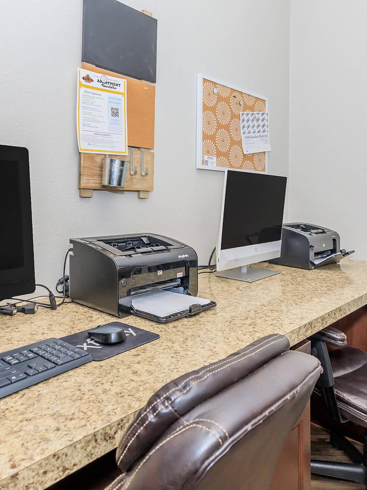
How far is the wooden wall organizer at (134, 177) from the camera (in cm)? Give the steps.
Opposite edges: (79, 172), (153, 172)
True size ≈ 31.7 cm
Size in the image = 153 − 79 = 74 px
Focal length ≈ 420 px
Distance = focal length × true size / size in the image = 420 × 31.7 / 74 = 179.9 cm
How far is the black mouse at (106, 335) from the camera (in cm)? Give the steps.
Opposite edges: (89, 337), (124, 332)
True size ≈ 8.8 cm
Size in the image = √((124 − 89)² + (337 − 332)²) = 35 px
Distance = focal length × true size / size in the image = 420 × 8.8 / 35 = 105.6 cm
